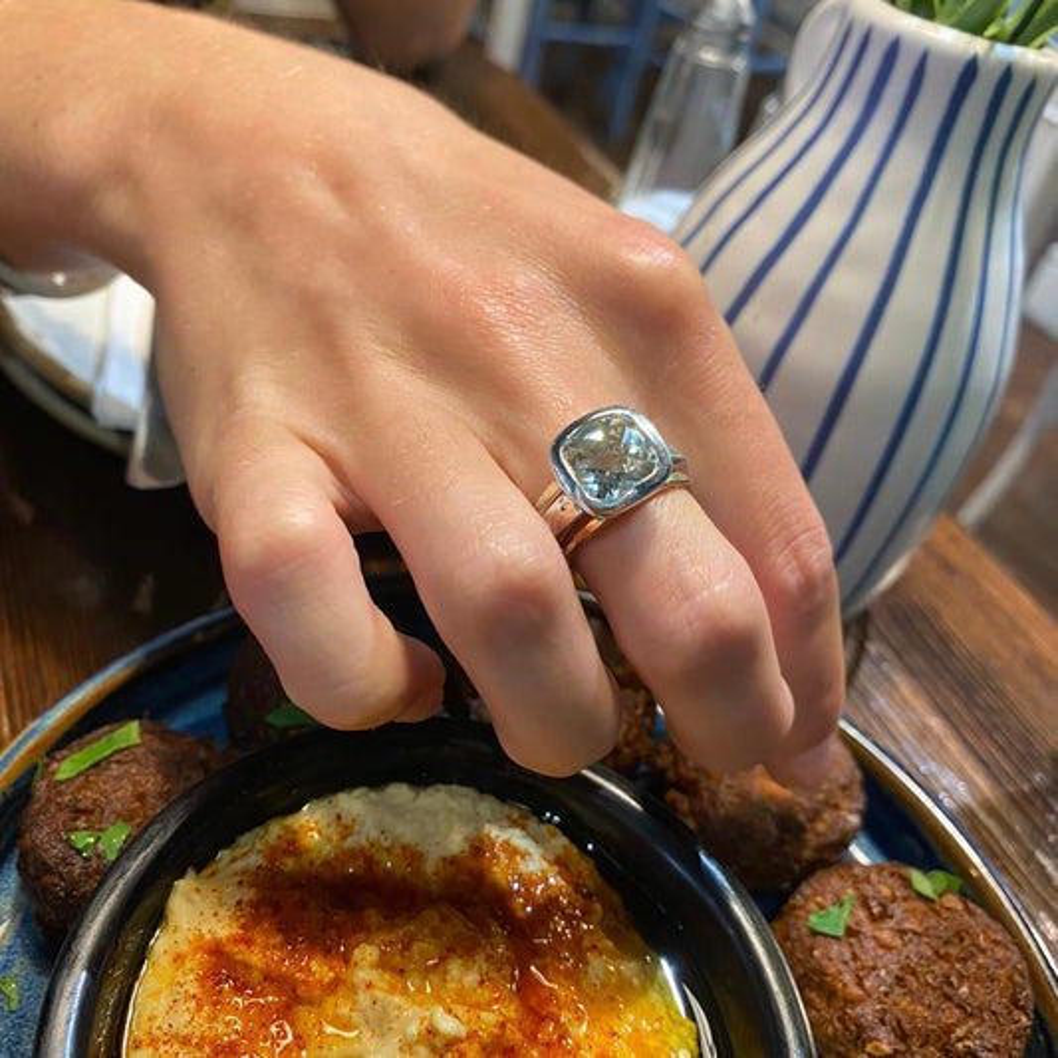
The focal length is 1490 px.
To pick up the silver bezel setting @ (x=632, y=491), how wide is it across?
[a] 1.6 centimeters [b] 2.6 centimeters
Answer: [a]
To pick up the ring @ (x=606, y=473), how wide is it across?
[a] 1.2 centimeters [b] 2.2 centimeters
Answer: [b]
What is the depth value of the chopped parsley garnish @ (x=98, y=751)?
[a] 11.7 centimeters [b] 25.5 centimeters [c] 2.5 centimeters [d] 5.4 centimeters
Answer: [b]
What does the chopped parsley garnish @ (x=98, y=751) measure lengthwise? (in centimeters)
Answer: 1.6 centimeters
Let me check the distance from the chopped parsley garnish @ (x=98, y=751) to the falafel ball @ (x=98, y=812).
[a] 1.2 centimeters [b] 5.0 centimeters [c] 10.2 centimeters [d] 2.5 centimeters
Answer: [a]
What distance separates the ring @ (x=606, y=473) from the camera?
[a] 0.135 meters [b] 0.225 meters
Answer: [b]
